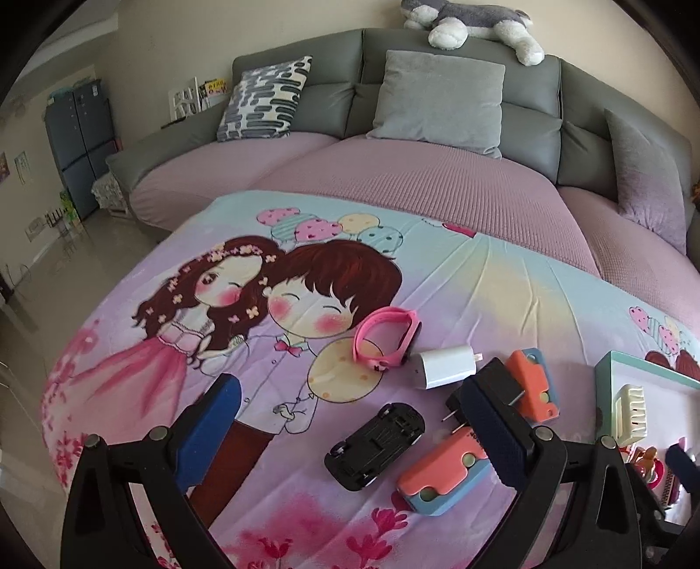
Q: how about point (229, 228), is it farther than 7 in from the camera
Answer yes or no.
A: Yes
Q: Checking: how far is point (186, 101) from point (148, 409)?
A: About 74.8 in
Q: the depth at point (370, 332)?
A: About 9.5 in
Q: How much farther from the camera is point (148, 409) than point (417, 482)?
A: About 1.8 in
